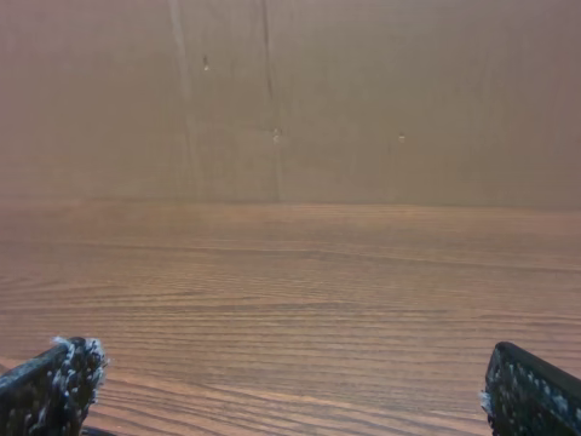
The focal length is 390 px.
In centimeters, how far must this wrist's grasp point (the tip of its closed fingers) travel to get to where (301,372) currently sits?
25.2

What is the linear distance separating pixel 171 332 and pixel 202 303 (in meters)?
0.048

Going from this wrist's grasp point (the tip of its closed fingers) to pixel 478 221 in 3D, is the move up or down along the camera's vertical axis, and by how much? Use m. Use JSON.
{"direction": "up", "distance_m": 0.030}

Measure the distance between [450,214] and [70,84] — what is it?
0.649m

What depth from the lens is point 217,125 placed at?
63.4 cm

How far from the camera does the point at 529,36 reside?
19.36 inches

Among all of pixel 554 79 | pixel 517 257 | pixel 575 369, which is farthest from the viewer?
pixel 554 79

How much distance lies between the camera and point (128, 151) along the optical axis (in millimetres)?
689

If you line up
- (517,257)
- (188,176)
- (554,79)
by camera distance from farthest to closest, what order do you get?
(188,176)
(554,79)
(517,257)

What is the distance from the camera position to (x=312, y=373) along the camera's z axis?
0.326 m

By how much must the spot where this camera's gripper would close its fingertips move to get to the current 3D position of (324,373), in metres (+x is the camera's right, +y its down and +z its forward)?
(0.027, 0.094, 0.230)

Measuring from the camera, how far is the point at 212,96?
616 millimetres

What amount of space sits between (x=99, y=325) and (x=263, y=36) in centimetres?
43.3

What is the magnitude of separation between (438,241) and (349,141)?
0.663ft

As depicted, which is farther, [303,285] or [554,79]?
[554,79]

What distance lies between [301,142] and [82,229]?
1.210 feet

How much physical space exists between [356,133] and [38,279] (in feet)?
1.547

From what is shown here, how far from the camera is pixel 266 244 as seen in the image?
534 millimetres

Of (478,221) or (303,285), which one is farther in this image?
(478,221)

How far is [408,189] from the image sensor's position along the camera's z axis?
60.7 cm

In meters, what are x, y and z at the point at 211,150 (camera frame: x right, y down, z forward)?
(-0.131, -0.111, 0.653)

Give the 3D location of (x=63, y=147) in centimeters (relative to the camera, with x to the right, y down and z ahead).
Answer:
(-41.1, -12.8, 71.5)

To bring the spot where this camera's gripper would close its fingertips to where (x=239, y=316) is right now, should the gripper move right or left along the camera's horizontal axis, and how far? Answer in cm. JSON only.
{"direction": "left", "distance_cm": 5.4}

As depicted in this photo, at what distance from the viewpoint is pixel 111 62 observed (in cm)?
63.0

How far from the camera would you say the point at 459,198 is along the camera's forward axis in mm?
594

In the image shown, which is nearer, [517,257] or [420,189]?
[517,257]

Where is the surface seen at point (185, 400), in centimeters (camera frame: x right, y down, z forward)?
(-8.3, 14.4, 31.2)
